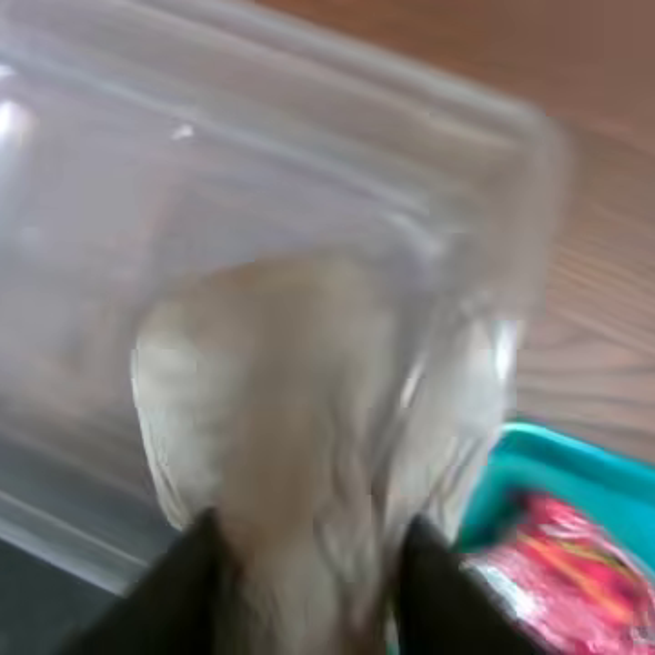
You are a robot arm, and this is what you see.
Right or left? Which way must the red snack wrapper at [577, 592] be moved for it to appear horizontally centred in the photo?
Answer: left
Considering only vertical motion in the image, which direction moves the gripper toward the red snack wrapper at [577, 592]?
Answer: down
